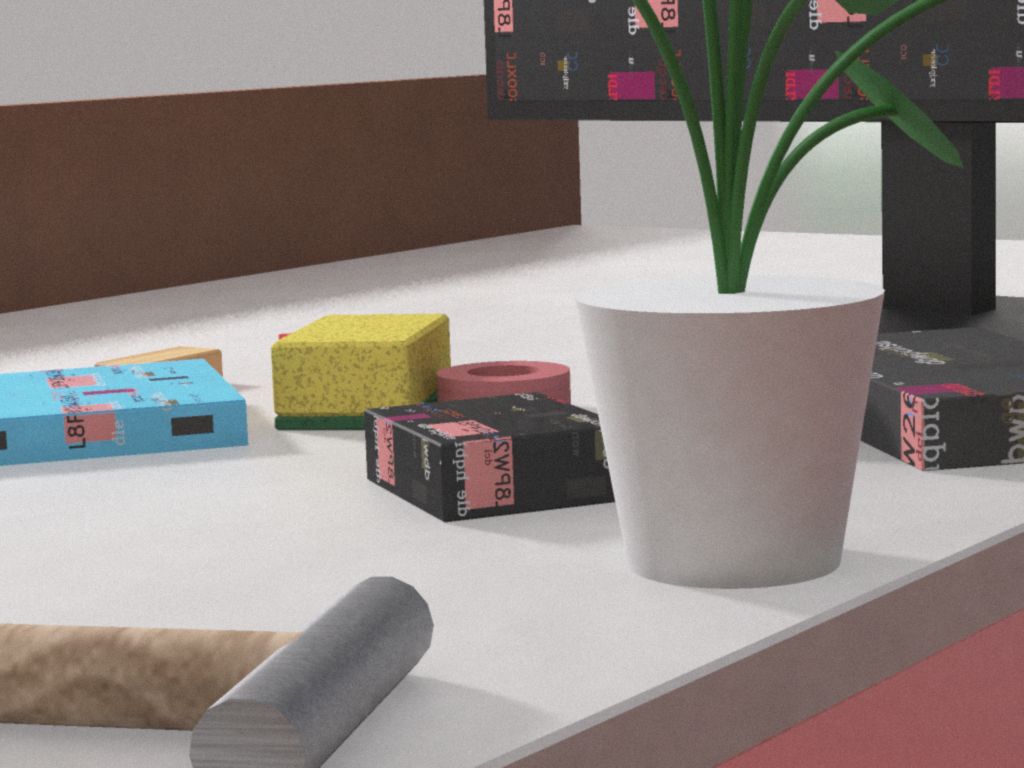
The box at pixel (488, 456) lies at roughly 78.9cm from the camera.
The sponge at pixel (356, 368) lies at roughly 96.6cm from the camera.
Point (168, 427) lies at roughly 93.5cm from the camera.
